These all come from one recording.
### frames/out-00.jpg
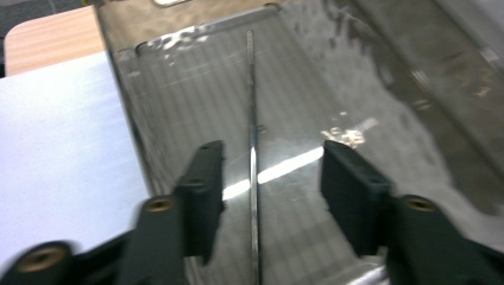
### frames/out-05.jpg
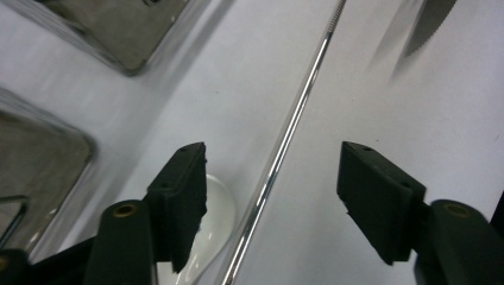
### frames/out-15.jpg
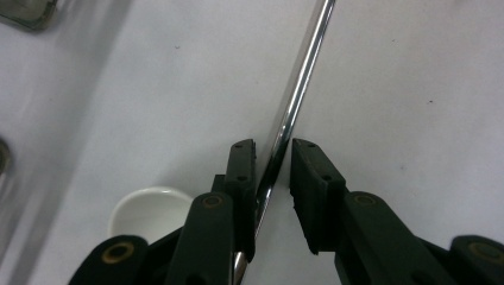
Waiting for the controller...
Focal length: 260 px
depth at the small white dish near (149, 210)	9.0 cm
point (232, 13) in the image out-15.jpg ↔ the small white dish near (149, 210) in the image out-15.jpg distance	8.2 cm
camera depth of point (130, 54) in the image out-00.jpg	21.8 cm
